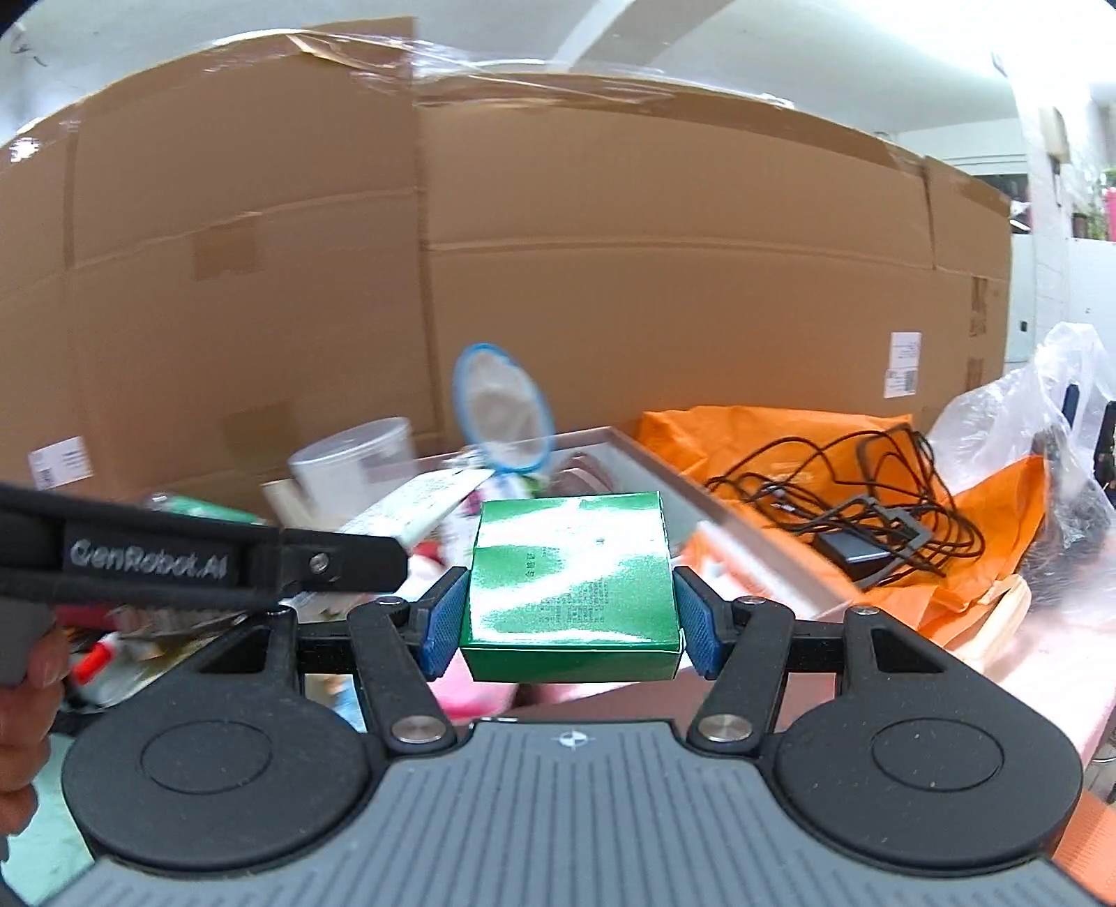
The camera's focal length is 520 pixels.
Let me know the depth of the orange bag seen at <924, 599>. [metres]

Around 0.311 m.

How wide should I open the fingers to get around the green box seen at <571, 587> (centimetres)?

Best guess: 5.1 cm.

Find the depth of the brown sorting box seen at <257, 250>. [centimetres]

That's 34.5 cm.

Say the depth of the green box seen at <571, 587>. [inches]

I'd say 5.0 in.

